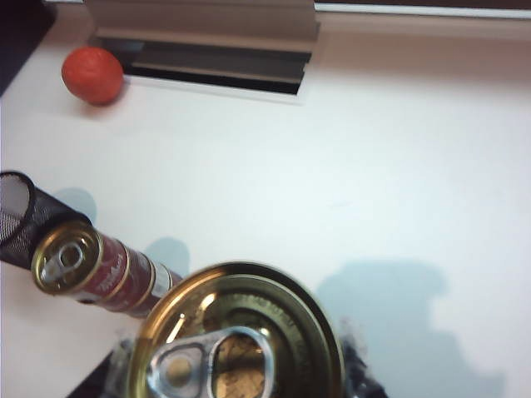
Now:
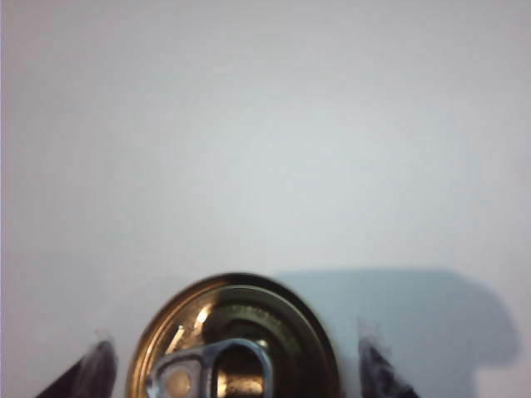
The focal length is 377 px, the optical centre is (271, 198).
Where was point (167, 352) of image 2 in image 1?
moved
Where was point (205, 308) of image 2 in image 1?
moved
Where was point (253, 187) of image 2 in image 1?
out of view
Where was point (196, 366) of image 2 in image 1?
moved
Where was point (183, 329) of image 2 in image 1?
moved
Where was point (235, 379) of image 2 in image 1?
moved
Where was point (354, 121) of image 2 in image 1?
out of view
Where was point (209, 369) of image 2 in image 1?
moved
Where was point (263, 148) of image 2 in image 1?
out of view
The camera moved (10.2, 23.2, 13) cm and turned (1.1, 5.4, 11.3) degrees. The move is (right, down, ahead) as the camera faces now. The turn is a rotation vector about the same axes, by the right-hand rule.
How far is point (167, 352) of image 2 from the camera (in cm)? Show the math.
Same point in image 1: it moved, so can't triangulate
Estimated depth: about 9.4 cm
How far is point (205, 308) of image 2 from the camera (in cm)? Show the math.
Same point in image 1: it moved, so can't triangulate
Estimated depth: about 9.7 cm
